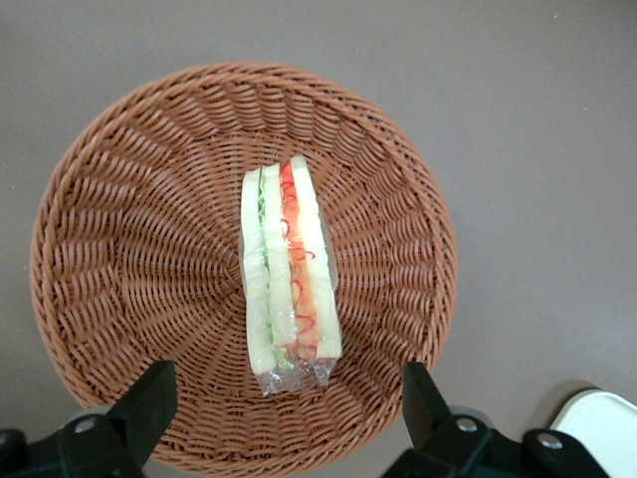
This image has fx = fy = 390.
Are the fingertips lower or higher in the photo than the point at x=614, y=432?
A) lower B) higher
B)
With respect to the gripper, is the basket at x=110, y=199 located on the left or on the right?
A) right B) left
B)
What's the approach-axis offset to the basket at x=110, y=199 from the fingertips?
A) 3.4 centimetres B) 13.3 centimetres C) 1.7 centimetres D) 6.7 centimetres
B)
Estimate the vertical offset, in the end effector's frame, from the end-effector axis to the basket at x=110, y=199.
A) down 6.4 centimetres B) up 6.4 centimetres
B)
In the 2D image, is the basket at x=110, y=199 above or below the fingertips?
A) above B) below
A)
